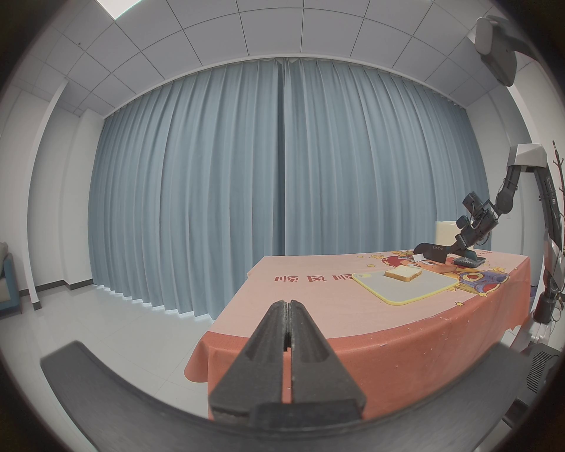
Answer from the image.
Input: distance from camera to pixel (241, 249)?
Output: The depth is 1.25 m.
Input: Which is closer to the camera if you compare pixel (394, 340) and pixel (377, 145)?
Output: Looks like pixel (394, 340).
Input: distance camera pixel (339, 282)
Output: It's roughly 0.38 m from the lens.
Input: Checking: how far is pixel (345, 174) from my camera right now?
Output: Estimated at 1.25 m.
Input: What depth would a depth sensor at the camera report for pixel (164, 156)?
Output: Pixel (164, 156) sits about 1.24 m away.
